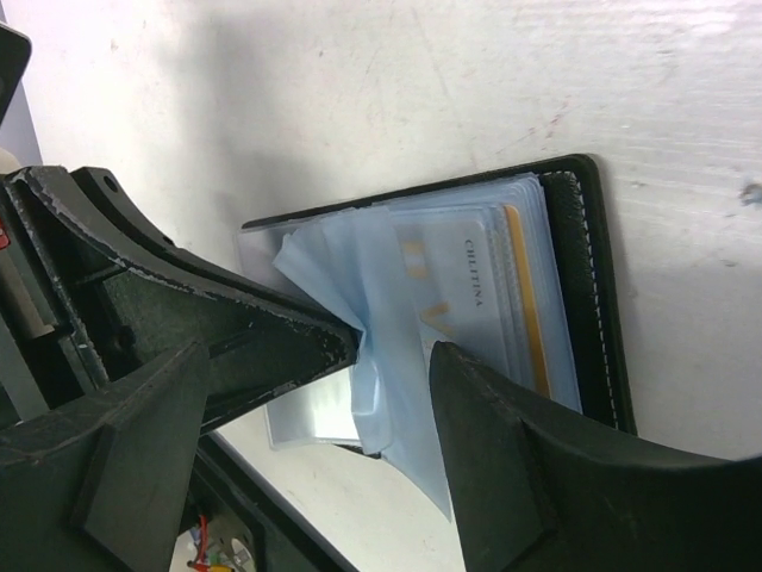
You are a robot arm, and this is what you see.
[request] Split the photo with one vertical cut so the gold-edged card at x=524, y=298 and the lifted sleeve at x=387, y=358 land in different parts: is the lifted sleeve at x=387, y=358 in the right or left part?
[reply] Left.
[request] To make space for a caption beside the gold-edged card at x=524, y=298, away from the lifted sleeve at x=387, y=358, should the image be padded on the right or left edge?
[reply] Right.
